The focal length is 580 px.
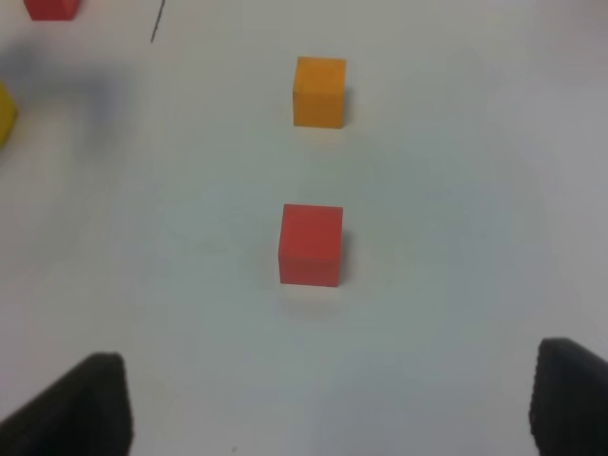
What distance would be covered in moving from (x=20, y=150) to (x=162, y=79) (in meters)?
0.133

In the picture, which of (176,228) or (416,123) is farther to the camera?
(416,123)

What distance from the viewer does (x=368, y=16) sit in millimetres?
575

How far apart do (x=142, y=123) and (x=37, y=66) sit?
12.8 cm

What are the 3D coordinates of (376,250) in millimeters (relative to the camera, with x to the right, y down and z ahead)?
(51, 15, 416)

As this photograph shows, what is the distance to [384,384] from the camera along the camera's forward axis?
0.359 metres

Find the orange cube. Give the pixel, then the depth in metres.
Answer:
[319,91], 0.450 metres

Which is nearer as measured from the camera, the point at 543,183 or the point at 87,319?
the point at 87,319

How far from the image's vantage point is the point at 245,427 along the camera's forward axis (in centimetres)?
34.4

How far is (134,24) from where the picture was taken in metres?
0.563

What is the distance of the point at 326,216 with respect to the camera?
379 mm

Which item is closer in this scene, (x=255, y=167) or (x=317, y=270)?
(x=317, y=270)

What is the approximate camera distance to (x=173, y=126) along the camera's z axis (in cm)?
48.5

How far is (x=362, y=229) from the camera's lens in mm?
427

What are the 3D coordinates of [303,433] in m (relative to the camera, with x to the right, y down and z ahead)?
(-0.002, 0.120, 0.342)

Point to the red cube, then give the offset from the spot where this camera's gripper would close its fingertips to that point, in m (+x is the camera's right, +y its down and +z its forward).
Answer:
(312, 244), offset (0.001, -0.020, 0.248)

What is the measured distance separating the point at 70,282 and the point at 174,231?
0.254 feet

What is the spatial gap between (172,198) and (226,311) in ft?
0.352

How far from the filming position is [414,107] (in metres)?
0.501
